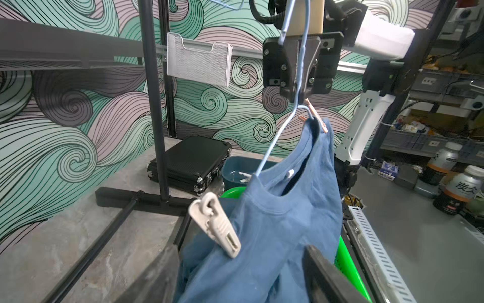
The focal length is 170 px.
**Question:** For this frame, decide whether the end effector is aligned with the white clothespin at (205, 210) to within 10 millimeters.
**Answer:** nope

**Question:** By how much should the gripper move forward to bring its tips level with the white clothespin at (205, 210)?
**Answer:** 1.0 inches

